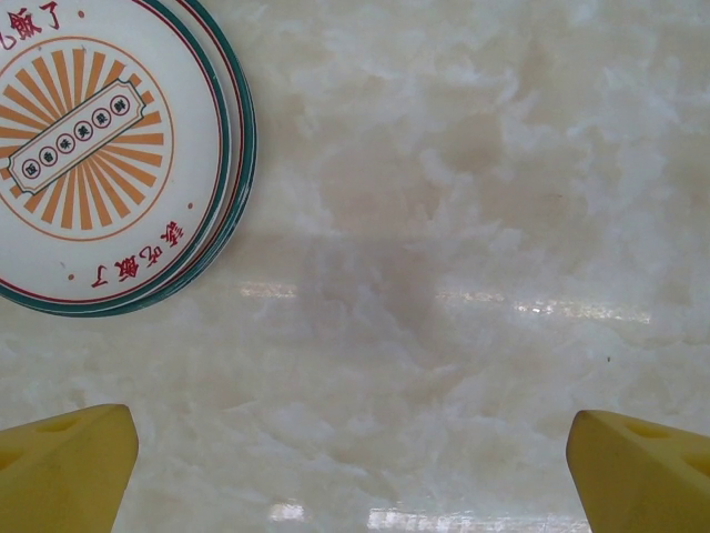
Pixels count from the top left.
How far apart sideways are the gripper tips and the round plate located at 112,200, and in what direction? Left 13.6 centimetres.
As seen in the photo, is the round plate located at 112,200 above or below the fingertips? Above.
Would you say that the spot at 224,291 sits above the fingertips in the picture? Yes.
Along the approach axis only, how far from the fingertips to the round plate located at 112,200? 16.8 centimetres.
